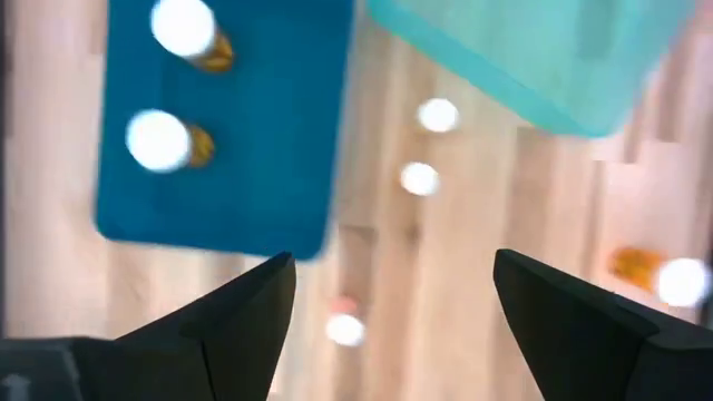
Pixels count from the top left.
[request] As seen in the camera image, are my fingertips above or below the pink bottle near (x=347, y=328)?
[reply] Above.
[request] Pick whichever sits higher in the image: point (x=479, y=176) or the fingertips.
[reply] Point (x=479, y=176).
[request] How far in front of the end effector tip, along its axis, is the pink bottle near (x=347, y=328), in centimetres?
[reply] 17.6 centimetres.
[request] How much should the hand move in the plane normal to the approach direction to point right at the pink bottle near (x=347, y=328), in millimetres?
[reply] Left: 22 millimetres / down: 164 millimetres.
